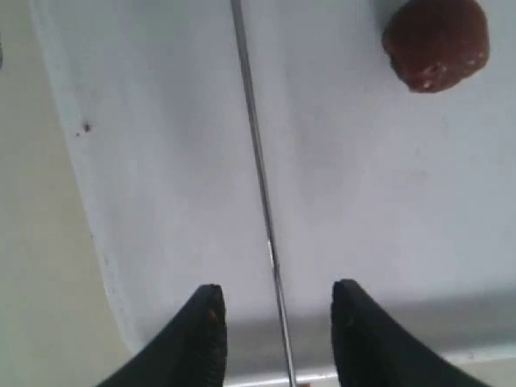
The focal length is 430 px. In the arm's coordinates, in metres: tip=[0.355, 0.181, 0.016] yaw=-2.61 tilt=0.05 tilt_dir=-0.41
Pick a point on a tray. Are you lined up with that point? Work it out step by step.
Tray: pixel (168, 194)
Spot straight below the gripper: (276, 268)
Offset right in the image ≈ -0.036 m
Offset up in the image ≈ 0.024 m
Image right, in the arm's axes = (cos(yaw), sin(yaw)) = (cos(-2.61), sin(-2.61)) = (-0.862, -0.507)
Image up, in the arm's axes = (-sin(yaw), cos(yaw)) = (0.507, -0.862)
Move = offset right * image right + offset up * image up = -0.036 * (-0.862, -0.507) + 0.024 * (0.507, -0.862) = (0.043, -0.002) m
Goal = tip + move = (0.355, 0.181) + (0.043, -0.002) = (0.398, 0.179) m
Distance to move = sqrt(0.043^2 + (-0.002)^2) = 0.043 m
Lined up (within 0.02 m)? 0.043 >= 0.02, so no
